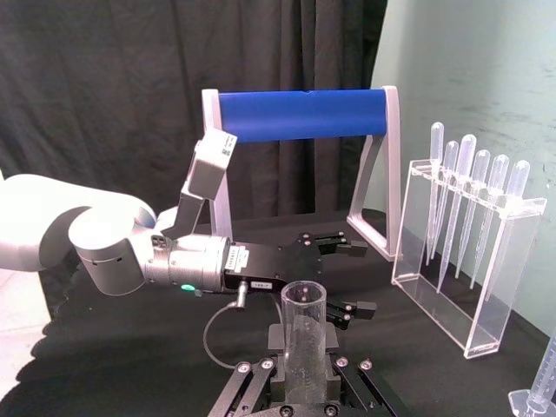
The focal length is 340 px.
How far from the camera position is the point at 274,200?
1.08 metres

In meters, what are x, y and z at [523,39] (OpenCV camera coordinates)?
(0.489, -0.352, 0.685)

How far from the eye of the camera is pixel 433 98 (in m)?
0.97

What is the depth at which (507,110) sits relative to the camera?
0.74 metres

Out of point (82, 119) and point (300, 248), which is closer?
point (300, 248)

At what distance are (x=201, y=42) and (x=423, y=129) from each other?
29.42 inches

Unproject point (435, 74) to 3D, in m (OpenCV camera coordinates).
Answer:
(0.431, -0.390, 0.948)

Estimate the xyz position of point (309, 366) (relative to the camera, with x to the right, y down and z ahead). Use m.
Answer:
(0.012, 0.063, 0.142)

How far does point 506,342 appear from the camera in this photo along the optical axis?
40.6cm

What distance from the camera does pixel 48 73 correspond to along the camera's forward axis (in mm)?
1091

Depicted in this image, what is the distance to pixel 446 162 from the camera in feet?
1.36

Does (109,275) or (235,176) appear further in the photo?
(235,176)

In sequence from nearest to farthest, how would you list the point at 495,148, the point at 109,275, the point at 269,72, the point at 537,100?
the point at 109,275, the point at 537,100, the point at 495,148, the point at 269,72

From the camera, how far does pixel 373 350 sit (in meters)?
0.40

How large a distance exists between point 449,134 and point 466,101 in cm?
9.7

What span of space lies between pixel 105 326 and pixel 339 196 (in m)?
0.61

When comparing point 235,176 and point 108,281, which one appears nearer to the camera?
point 108,281

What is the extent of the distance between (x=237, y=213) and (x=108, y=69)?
62.5 cm

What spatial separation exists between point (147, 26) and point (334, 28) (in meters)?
0.64

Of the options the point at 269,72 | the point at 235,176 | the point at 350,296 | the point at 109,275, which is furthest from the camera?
the point at 235,176

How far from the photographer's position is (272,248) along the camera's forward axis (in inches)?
14.13

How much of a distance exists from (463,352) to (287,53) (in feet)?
2.60

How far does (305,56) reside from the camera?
0.87 meters
